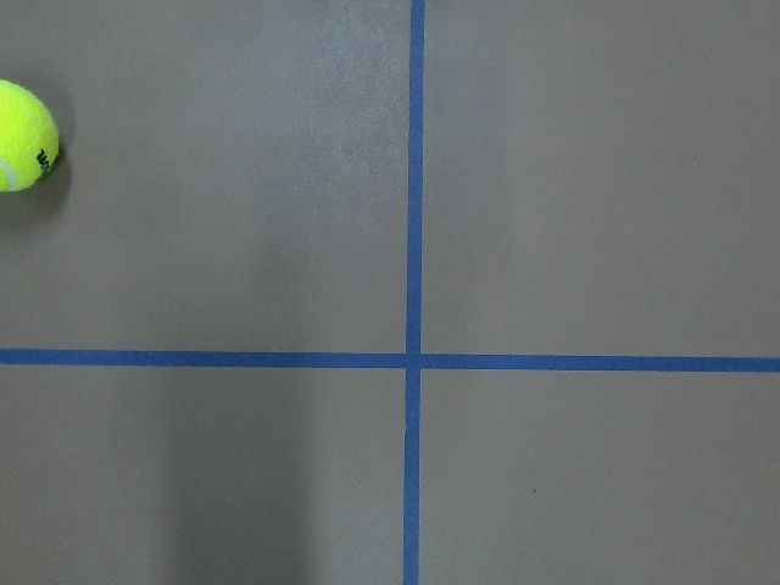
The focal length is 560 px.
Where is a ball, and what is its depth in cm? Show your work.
Location: (28, 128)
Opposite edges: (29, 92), (29, 185)
Size in pixels = 185 - 92 = 93 px
Real size ≈ 5.6 cm
Distance from the camera = focal length * real size / size in pixels = 560 * 5.6 / 93 = 33.7 cm
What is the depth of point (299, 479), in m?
0.369
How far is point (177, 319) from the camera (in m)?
0.376
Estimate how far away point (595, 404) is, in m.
0.384
